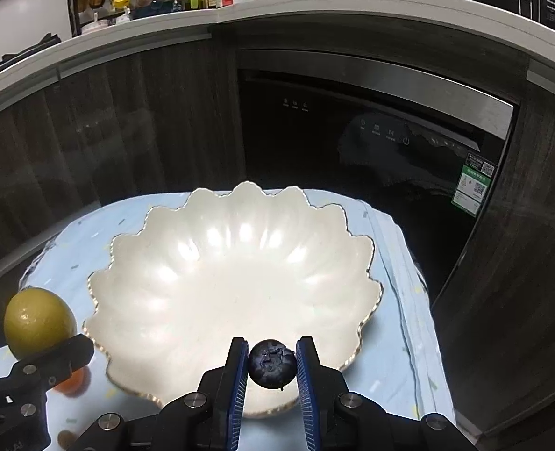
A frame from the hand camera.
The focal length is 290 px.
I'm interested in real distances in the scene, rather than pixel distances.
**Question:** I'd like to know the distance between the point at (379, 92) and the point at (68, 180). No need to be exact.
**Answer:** Straight line: 634 millimeters.

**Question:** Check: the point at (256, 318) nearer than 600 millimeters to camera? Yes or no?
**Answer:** Yes

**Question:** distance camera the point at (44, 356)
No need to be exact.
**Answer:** About 92 millimeters.

